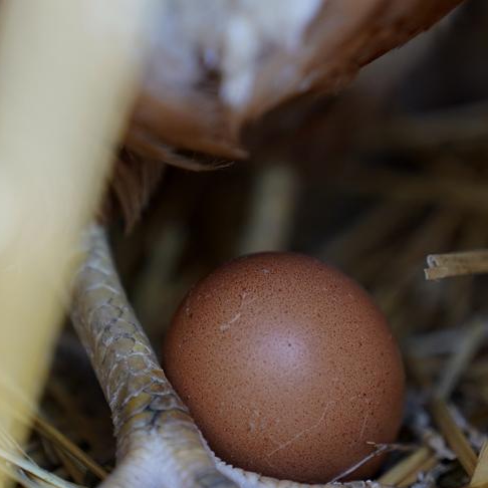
Depth of the brown egg at pixel x=286, y=368 from the viewer? I need it in inches.
~9.4 in
Would the brown egg at pixel x=286, y=368 make it through a 0.8 in-wide passage? Answer yes or no.
No
